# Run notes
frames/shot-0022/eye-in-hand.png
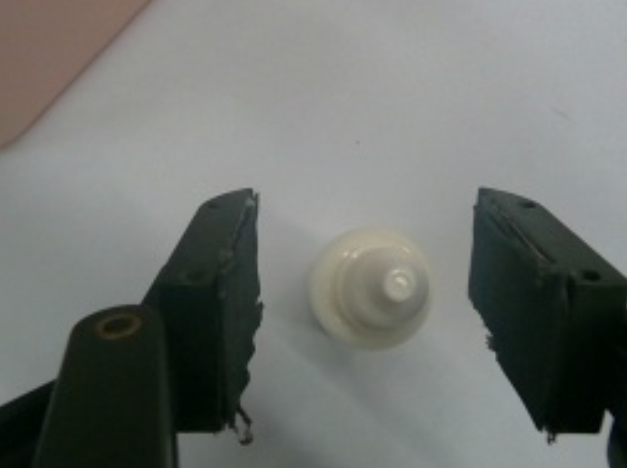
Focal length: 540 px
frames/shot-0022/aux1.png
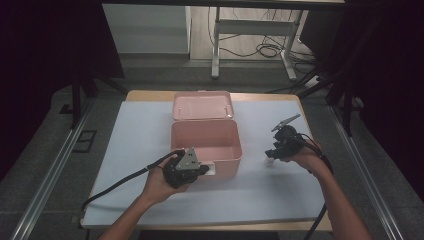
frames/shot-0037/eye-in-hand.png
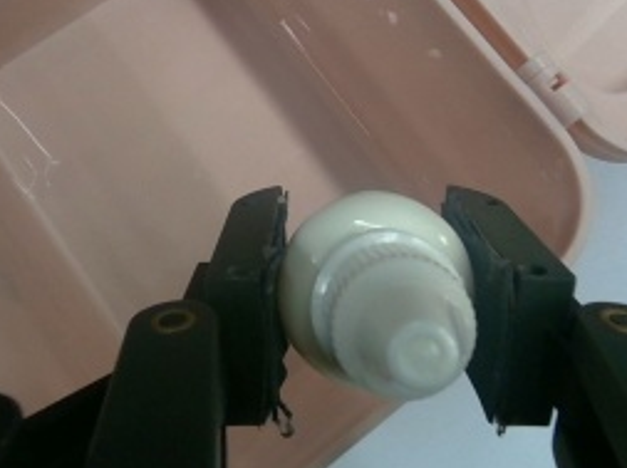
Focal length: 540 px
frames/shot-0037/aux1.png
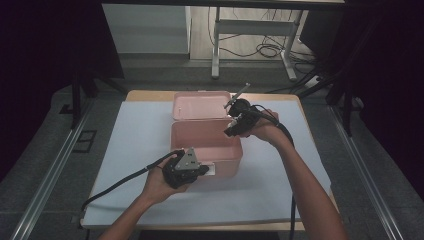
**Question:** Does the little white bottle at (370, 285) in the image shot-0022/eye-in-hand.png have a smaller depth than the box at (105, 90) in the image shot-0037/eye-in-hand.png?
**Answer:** Yes.

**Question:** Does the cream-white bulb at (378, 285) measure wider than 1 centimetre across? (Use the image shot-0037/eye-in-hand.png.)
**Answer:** Yes.

